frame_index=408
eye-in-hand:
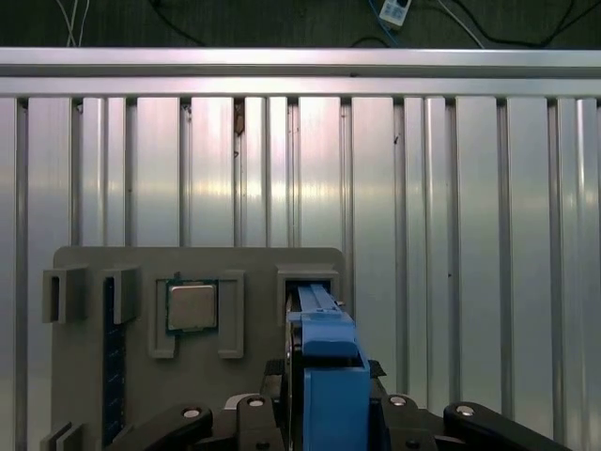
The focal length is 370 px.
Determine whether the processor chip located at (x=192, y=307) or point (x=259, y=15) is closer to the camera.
The processor chip located at (x=192, y=307).
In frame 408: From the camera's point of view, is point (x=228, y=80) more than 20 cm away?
Yes.
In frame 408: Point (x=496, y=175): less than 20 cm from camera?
No.
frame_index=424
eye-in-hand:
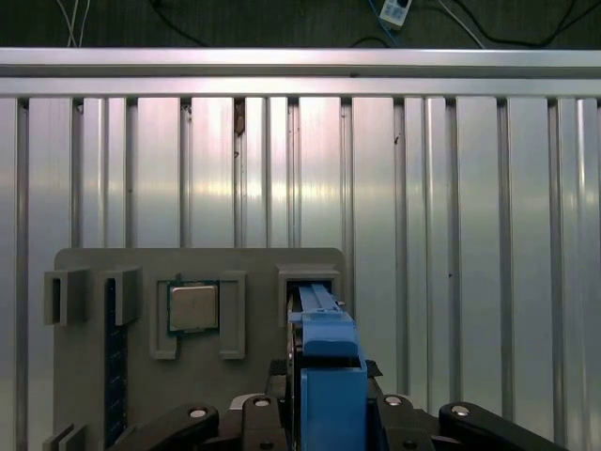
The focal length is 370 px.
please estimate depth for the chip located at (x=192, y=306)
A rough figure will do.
26 cm.
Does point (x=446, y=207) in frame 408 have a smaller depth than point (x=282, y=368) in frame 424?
No.
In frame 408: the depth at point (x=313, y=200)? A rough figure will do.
28 cm.
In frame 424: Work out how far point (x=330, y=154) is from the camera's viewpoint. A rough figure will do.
28 cm.
